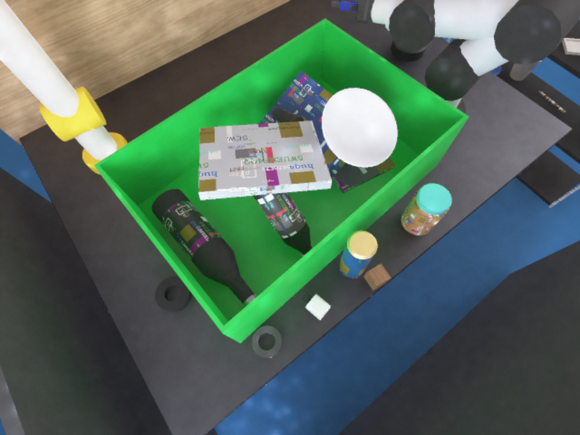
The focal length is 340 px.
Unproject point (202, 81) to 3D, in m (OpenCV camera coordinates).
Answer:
(-0.244, -0.381, 0.948)

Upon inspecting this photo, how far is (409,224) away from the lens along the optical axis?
0.71 m

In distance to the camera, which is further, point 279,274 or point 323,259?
point 279,274

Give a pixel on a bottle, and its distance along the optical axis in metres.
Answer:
(286,220), 0.644 metres

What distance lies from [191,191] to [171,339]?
0.33 metres

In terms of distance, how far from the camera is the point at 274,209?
2.081 ft

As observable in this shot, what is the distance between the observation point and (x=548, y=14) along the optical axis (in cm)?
52.8

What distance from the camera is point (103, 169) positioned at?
646 mm

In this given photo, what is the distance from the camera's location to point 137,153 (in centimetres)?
67.5

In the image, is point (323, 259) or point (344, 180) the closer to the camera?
point (323, 259)

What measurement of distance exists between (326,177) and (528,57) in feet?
1.33

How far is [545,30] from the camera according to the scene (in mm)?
545

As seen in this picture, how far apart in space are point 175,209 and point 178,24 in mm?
559

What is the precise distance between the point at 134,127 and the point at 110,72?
166 mm

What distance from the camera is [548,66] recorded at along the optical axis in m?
1.83

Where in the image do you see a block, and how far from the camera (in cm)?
[377, 276], 66.2 cm

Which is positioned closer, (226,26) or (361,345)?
(226,26)

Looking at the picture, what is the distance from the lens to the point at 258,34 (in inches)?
40.28

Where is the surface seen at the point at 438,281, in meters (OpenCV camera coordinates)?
(0.591, 0.255, 1.355)
